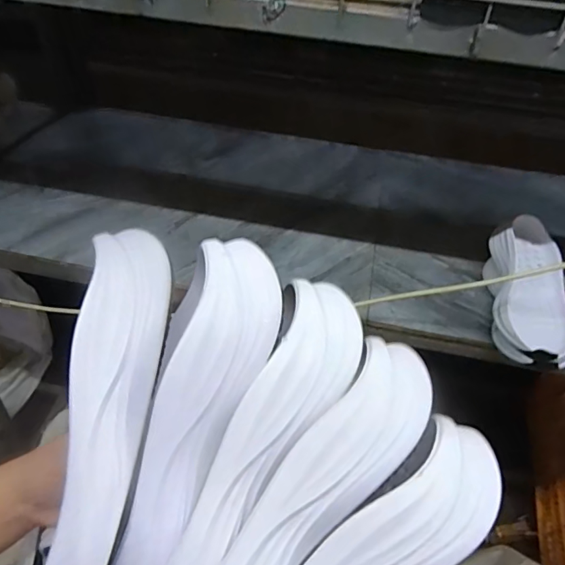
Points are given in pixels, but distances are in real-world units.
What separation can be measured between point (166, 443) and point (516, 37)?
0.484 meters

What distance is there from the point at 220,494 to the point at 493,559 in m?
1.046

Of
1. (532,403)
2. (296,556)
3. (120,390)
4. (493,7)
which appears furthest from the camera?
(532,403)

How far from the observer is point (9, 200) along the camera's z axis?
0.935 m

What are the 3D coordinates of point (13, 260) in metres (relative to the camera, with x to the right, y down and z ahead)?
(-0.454, -0.034, 0.804)

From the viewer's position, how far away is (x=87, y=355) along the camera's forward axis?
11.13 inches

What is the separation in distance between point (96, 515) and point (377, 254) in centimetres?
69.4

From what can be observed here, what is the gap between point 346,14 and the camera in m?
0.511

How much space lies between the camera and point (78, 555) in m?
0.247

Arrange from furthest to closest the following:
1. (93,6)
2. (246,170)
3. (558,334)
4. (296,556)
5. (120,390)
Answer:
(246,170) → (558,334) → (93,6) → (120,390) → (296,556)

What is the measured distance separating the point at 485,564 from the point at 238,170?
1055mm

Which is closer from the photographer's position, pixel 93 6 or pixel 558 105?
pixel 93 6

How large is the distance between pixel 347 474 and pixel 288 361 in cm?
7.2

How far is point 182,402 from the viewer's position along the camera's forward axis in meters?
0.269

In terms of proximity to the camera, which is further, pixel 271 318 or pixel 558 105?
pixel 558 105

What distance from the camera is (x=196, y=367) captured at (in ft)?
0.879

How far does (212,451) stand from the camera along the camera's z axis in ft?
0.884

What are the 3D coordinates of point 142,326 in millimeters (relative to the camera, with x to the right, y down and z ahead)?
(-88, 29, 294)

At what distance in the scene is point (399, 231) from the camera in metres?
1.013

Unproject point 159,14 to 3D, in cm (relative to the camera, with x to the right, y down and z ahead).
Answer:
(-13.3, -28.2, 54.5)

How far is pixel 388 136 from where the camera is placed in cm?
210.2

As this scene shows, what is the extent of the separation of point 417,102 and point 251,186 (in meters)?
1.230
